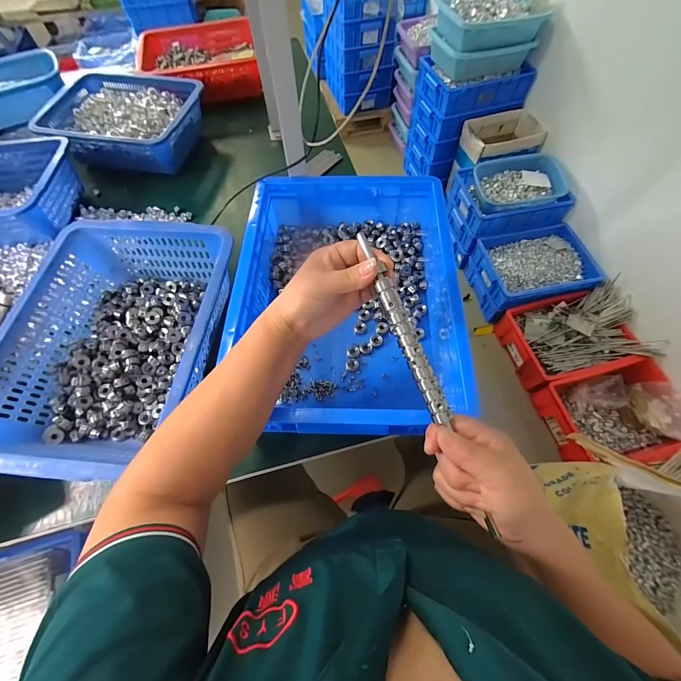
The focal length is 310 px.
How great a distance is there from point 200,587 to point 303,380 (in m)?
0.270

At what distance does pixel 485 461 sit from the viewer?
0.260 m

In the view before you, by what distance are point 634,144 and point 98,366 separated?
185.2 cm

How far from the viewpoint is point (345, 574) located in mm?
230

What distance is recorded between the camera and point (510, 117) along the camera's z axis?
149.0cm

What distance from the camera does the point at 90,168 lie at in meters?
0.735

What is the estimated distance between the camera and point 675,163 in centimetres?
112.7

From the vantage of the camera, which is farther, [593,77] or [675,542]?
[593,77]

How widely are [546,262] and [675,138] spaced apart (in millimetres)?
528

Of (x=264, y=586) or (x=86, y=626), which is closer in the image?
(x=86, y=626)

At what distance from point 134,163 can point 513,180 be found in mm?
1421

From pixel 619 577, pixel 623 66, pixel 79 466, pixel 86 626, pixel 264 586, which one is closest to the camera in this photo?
pixel 86 626

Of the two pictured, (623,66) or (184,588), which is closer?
(184,588)

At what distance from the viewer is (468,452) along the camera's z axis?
26.5 cm

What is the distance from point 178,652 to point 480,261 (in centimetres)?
146.1

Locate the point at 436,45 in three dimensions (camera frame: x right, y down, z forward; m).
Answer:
(0.414, -1.266, 1.334)

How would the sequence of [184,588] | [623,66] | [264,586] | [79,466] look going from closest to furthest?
[184,588], [264,586], [79,466], [623,66]

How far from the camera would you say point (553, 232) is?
1.422m

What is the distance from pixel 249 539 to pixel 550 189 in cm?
167.5

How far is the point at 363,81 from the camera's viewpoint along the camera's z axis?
173.1cm

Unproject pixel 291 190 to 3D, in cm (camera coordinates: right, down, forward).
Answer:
(-8.3, -25.6, 53.1)

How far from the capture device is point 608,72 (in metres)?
1.125

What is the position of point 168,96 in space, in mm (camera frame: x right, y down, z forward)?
(-382, -542, 691)
